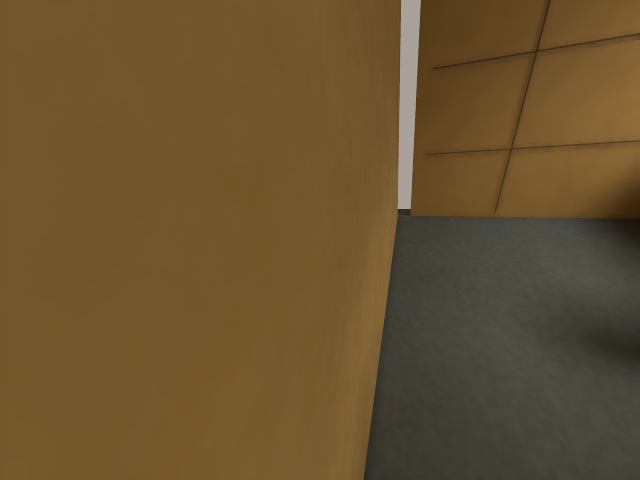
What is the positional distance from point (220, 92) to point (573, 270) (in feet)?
7.36

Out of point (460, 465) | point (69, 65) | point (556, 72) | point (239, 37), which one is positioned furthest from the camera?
point (556, 72)

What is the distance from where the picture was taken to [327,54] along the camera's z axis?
1.168 ft

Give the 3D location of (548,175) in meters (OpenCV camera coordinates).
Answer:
(1.766, -0.498, 1.929)

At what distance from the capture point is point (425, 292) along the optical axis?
164.5cm

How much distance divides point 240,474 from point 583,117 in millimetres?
2572

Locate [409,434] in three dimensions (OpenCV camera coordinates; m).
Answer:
(0.372, 0.809, 1.039)

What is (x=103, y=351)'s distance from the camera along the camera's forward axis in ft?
0.35

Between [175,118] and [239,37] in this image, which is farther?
[239,37]

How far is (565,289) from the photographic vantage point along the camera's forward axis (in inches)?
58.95

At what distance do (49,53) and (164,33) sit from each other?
5.8 cm

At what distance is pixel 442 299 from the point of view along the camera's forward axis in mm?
1577

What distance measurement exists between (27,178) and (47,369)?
68 mm

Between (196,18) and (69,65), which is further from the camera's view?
(196,18)

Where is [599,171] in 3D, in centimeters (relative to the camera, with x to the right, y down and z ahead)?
(203.9, -50.0, 182.0)

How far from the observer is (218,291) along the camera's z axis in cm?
17.2

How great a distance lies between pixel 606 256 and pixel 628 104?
97.5 centimetres

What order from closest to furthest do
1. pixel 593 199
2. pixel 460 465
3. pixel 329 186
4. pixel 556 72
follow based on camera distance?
pixel 329 186 < pixel 460 465 < pixel 556 72 < pixel 593 199

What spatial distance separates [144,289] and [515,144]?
2.46 metres

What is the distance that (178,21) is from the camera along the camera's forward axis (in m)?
0.13

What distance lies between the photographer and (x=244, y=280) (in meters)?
0.20

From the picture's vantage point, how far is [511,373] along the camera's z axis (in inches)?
45.98

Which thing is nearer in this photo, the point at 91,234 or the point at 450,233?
the point at 91,234
